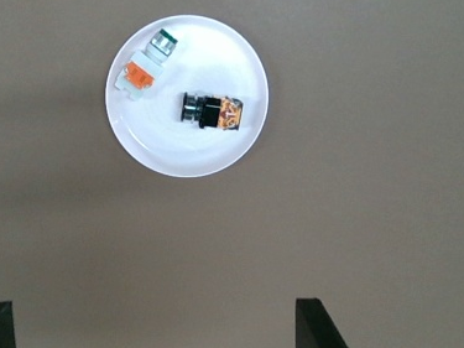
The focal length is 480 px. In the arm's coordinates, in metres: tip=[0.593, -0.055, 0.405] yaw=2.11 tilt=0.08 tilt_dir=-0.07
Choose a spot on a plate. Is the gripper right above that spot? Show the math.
Plate: pixel (212, 61)
Spot straight below the gripper: (188, 123)
Gap right in the image ~ 0.029 m
Gap up in the image ~ 0.071 m
Image right, in the arm's axes = (cos(yaw), sin(yaw)) = (cos(2.11), sin(2.11)) = (-0.513, 0.858)
Image up, in the arm's axes = (-sin(yaw), cos(yaw)) = (-0.858, -0.513)
Move = gap right * image right + gap up * image up = 0.029 * (-0.513, 0.858) + 0.071 * (-0.858, -0.513) = (-0.076, -0.012) m
Target = tip + move = (0.593, -0.055) + (-0.076, -0.012) = (0.517, -0.067) m
Length of the move = sqrt((-0.076)**2 + (-0.012)**2) = 0.077 m
Lined up (within 0.02 m)? 0.077 >= 0.02, so no
